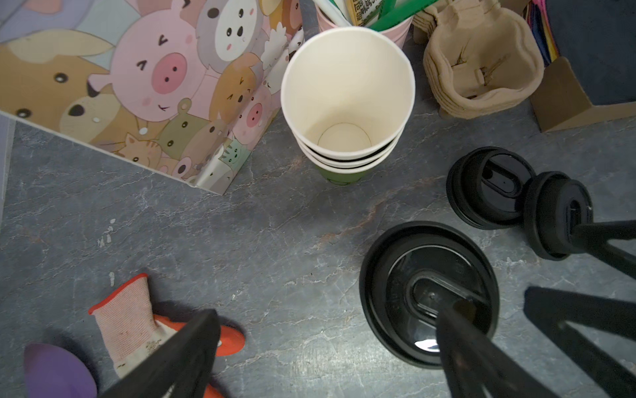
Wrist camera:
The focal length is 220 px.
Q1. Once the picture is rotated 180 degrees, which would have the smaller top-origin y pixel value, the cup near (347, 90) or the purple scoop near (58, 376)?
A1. the purple scoop

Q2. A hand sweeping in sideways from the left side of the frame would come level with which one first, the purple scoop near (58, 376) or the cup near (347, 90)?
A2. the purple scoop

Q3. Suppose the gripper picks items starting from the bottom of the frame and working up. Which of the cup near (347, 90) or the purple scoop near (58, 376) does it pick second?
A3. the cup

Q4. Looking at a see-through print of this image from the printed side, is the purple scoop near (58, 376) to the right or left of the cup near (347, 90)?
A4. left

